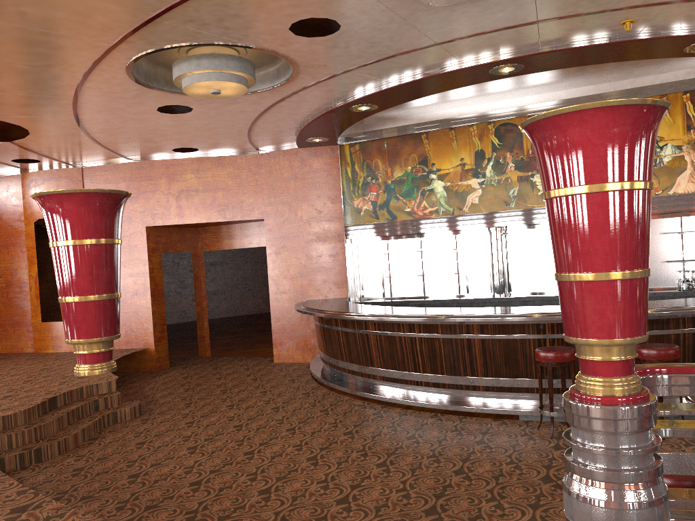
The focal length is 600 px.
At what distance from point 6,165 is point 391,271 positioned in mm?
6643

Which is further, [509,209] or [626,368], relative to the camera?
[509,209]

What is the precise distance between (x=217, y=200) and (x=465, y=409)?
589 centimetres

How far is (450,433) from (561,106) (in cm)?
512

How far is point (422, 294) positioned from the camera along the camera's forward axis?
9612 mm

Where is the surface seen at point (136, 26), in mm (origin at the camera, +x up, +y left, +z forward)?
(1893, 1647, 4705)

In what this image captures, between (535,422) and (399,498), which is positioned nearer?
(399,498)

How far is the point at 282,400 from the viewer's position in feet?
24.2

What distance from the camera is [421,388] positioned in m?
6.64

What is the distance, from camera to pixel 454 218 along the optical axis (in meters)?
9.08

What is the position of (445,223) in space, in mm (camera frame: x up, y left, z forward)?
(690, -1492, 9159)

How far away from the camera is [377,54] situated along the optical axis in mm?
5745

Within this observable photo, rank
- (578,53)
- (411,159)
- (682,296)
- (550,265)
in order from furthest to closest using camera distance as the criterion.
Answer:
1. (411,159)
2. (550,265)
3. (682,296)
4. (578,53)

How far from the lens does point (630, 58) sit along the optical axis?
618cm

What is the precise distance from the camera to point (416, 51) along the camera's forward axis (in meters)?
5.72

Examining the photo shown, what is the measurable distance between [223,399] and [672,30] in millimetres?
6355

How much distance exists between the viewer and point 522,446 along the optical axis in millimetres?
5088

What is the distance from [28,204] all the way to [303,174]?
4.92m

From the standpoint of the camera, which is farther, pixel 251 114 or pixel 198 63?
pixel 251 114

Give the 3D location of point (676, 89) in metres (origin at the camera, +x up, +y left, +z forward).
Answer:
(2.31, -4.24, 7.77)

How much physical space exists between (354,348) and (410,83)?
3162 mm

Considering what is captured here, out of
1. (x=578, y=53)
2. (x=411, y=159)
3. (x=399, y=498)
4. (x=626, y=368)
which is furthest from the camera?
(x=411, y=159)

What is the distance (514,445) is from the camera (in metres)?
5.12
